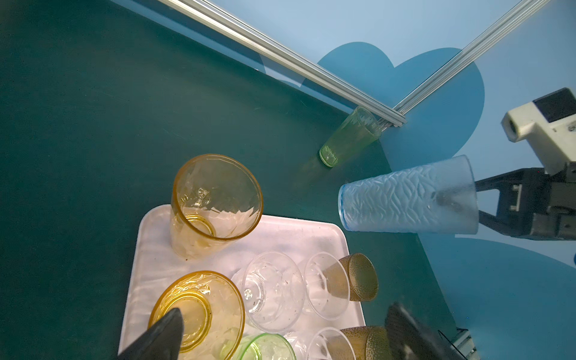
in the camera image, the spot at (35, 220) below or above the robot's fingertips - above
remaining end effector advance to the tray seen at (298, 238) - 25 cm
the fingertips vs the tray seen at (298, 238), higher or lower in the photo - lower
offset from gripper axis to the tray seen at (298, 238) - 3 cm to the right / 15 cm down
